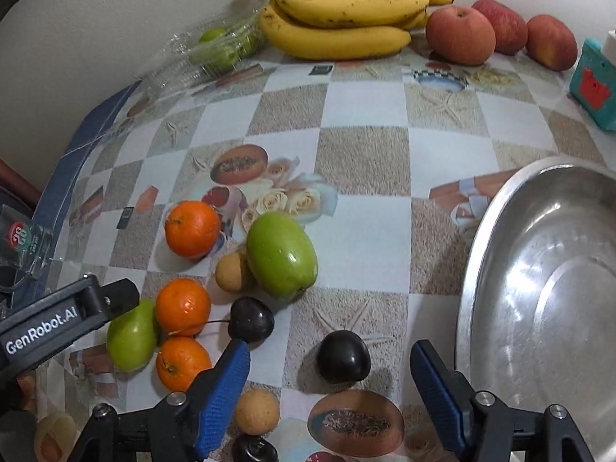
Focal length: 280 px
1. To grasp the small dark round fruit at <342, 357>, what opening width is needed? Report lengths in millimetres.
25 millimetres
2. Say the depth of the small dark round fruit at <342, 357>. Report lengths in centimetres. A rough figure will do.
13 centimetres
